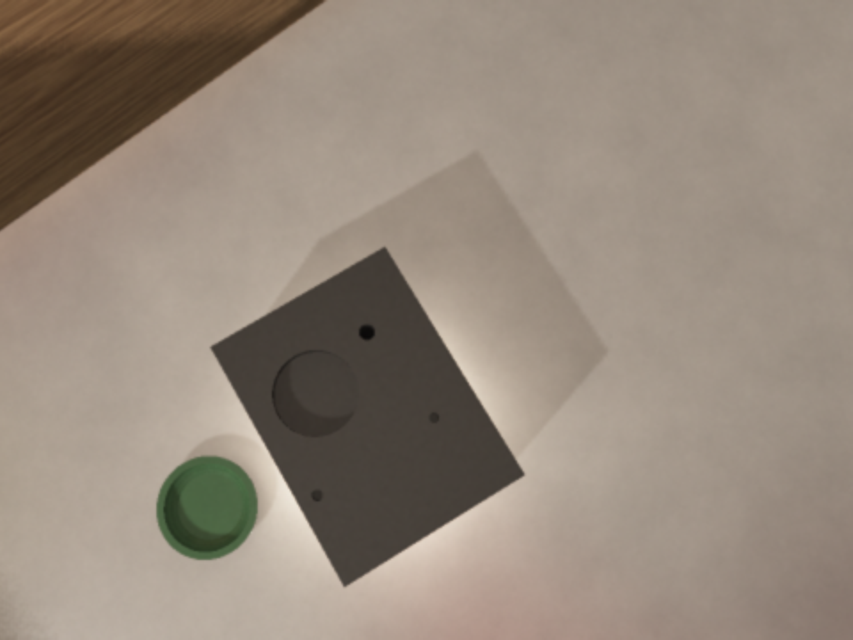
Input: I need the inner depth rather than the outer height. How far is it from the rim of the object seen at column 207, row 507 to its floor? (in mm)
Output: 9
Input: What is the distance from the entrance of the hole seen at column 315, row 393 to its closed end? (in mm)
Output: 9
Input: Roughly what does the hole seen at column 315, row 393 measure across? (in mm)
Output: 50
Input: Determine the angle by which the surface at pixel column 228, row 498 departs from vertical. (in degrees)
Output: 90
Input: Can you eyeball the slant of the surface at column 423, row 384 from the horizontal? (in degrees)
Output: 0
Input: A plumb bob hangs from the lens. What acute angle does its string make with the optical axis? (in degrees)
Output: 11
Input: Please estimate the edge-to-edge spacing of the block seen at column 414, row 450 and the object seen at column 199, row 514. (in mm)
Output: 25
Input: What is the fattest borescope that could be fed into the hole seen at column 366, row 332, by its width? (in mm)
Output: 10
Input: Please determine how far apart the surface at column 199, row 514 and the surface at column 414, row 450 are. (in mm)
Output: 155
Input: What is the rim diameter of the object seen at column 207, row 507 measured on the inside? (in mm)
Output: 55
